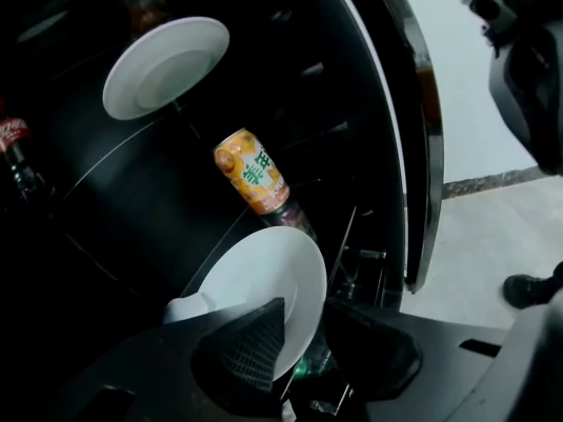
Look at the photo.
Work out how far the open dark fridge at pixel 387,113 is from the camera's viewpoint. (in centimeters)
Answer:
about 13.8 cm
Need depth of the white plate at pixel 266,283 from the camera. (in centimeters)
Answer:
about 14.0 cm
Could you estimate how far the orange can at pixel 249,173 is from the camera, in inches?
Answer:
about 7.4 in
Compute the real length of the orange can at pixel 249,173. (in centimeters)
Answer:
about 11.6 cm
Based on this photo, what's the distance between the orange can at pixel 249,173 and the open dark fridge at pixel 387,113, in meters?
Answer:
about 0.175 m
